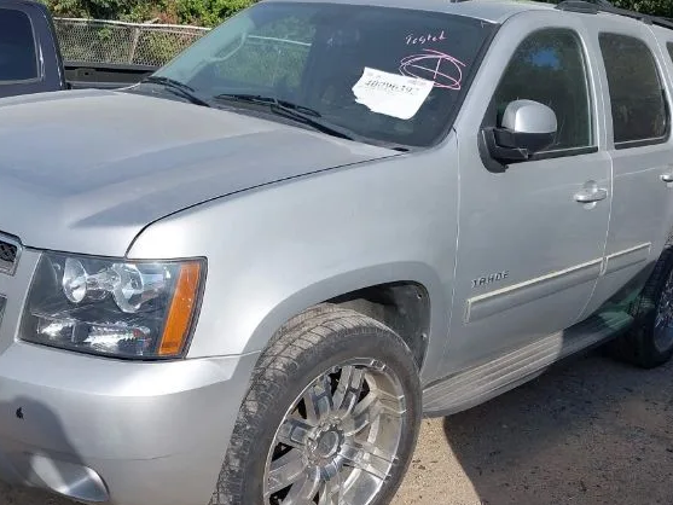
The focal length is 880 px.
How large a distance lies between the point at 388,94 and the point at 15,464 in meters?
2.00

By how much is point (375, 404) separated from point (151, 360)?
42.5 inches

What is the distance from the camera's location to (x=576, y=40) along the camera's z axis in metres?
4.17

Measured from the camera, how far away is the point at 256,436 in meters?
2.68

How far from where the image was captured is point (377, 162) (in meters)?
3.07

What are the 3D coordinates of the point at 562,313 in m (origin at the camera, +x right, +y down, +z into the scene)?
(1.07, 0.29, 4.24)

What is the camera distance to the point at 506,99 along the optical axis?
3.66 meters

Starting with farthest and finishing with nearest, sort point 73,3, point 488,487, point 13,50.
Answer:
point 73,3 → point 13,50 → point 488,487

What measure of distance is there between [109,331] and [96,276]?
162mm

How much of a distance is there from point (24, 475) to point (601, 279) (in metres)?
2.92

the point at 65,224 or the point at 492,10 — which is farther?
the point at 492,10

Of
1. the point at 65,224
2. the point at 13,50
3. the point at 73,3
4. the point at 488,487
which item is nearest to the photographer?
the point at 65,224

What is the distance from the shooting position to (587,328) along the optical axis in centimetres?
465

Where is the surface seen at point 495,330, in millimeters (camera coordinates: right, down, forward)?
(675, 331, 3775)

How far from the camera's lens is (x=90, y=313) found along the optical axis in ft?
8.06

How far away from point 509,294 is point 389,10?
1.38 metres

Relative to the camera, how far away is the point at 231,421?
261cm

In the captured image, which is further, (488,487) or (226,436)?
(488,487)

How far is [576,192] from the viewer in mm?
3939

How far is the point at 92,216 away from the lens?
97.2 inches

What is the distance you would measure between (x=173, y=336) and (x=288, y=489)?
94 centimetres

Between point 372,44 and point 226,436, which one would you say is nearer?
point 226,436

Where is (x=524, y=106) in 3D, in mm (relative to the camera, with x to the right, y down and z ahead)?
(716, -555, 3389)
